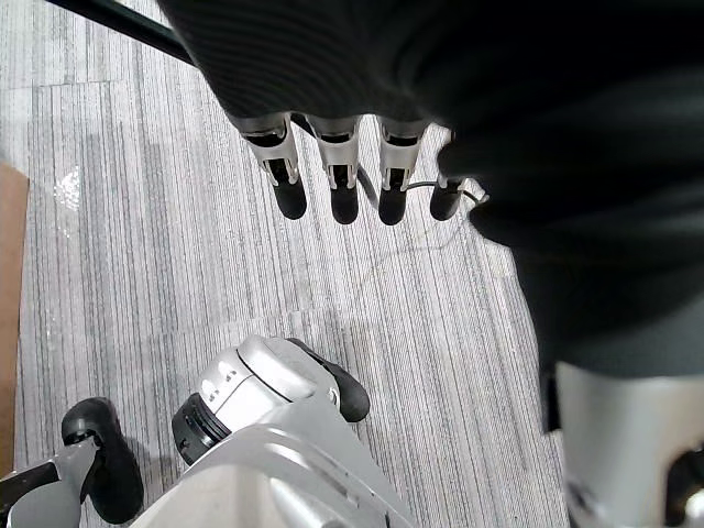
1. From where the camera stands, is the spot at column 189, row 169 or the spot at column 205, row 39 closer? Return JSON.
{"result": "spot at column 205, row 39"}
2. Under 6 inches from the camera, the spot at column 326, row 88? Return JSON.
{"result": true}
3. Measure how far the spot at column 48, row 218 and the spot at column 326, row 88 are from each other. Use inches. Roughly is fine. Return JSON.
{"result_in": 26}
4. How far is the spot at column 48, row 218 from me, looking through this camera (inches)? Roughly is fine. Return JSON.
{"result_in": 20}
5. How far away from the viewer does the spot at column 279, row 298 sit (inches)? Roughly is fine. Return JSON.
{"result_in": 22}
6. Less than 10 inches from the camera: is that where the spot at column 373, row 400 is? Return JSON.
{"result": false}
